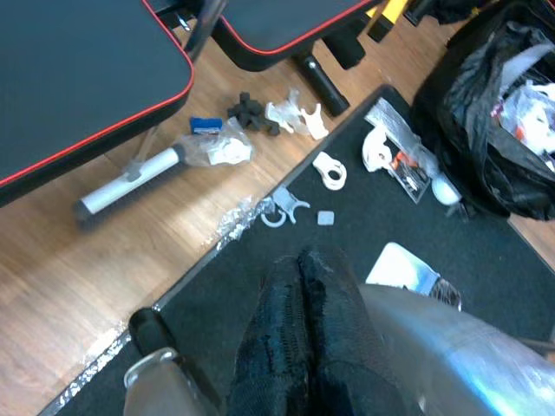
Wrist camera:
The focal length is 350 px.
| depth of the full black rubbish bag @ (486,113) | 773 millimetres |
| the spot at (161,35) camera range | 332 millimetres |
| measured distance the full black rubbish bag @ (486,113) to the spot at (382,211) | 314 millimetres |
